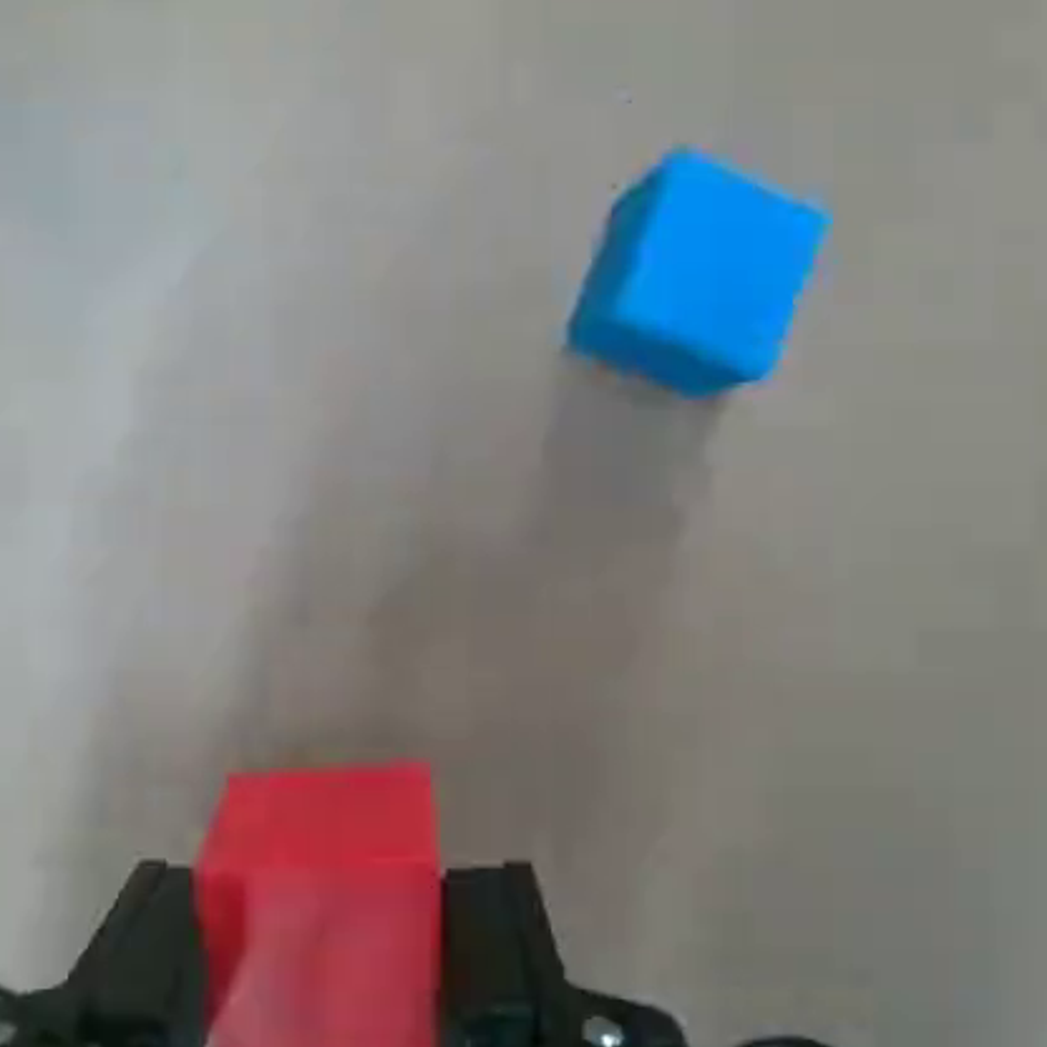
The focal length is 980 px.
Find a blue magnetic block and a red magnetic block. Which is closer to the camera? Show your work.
Blue magnetic block: at (695, 270), depth ≈ 19.0 cm
Red magnetic block: at (323, 955), depth ≈ 13.2 cm
Comparison: 13.2 < 19.0
Answer: red magnetic block
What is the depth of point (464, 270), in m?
0.219
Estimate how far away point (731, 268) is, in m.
0.191
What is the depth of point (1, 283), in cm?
20.7
